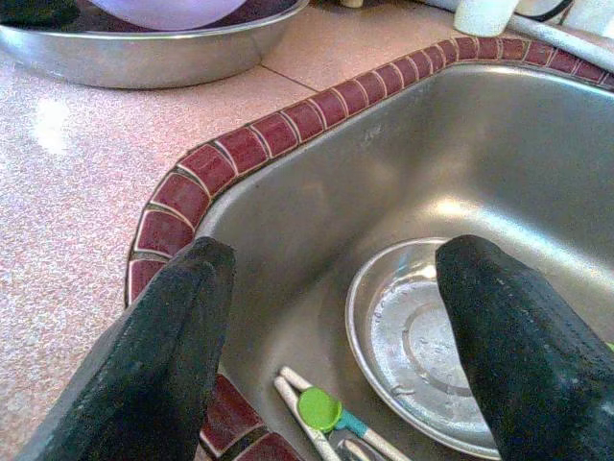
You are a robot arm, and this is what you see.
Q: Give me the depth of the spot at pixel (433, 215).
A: About 31.8cm.
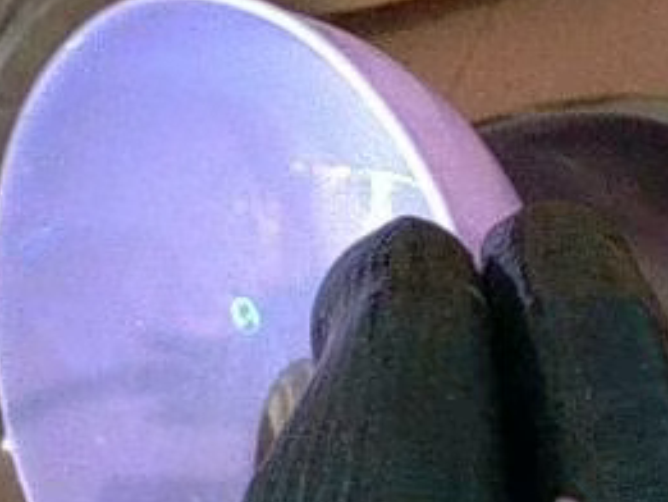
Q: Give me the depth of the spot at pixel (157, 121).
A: About 23.1cm.
